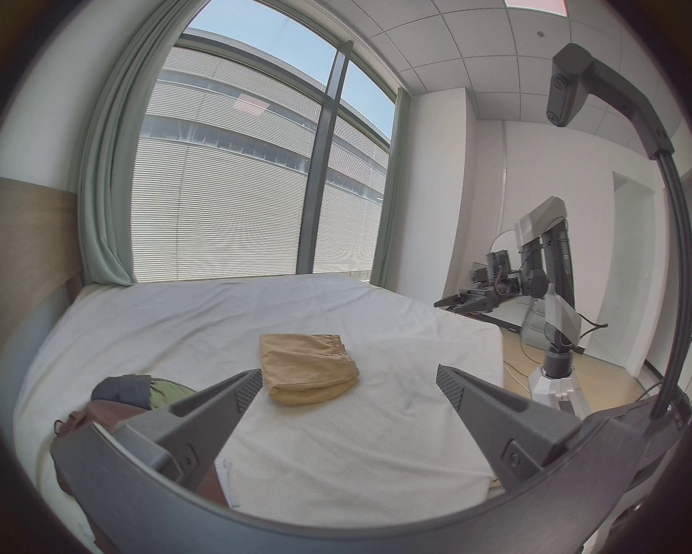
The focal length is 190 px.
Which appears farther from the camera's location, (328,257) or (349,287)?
(328,257)

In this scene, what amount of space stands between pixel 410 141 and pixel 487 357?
8.080ft

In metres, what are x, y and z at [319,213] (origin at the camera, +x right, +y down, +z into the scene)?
(-0.234, -0.554, 1.552)

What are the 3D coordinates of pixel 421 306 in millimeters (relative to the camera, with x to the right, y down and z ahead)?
(497, 192, 1178)

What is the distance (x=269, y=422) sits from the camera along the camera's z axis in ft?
0.970

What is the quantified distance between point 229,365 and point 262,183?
4.220ft

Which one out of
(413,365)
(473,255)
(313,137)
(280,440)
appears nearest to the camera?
(280,440)

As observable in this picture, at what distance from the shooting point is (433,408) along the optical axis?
38.1 cm

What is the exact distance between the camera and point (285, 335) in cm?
55.3

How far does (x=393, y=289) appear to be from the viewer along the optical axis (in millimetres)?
2299

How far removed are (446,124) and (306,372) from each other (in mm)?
2748

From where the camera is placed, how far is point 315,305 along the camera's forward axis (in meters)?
0.936

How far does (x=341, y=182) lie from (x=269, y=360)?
1.736 meters

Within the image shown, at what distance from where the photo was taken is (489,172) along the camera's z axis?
196.1 centimetres

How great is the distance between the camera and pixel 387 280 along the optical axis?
2.325 metres

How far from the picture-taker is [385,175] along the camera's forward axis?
2147 mm

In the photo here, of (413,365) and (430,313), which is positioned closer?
(413,365)

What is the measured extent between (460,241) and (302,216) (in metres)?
1.766

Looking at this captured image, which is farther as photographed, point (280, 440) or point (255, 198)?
point (255, 198)

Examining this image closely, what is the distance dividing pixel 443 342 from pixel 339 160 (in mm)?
1756

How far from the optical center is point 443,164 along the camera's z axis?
179.1 cm

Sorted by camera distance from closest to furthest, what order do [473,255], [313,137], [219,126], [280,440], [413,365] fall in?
[280,440] → [413,365] → [219,126] → [313,137] → [473,255]

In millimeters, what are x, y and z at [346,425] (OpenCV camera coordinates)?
(1, 307, 326)
